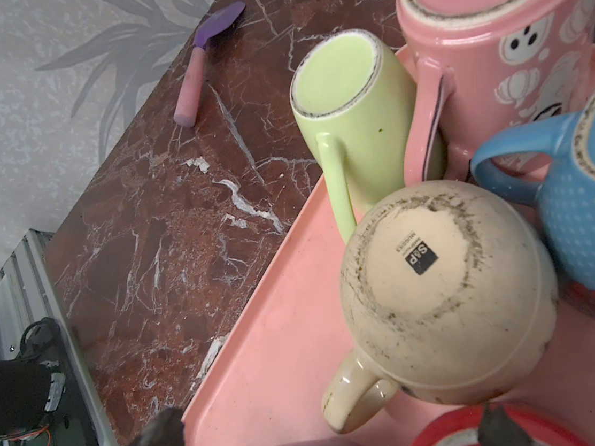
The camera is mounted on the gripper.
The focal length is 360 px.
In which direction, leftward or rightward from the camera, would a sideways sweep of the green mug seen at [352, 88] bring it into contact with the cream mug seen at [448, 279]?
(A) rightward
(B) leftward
A
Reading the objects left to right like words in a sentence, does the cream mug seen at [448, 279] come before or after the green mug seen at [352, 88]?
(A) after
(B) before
A
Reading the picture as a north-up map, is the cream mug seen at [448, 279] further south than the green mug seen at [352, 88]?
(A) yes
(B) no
A
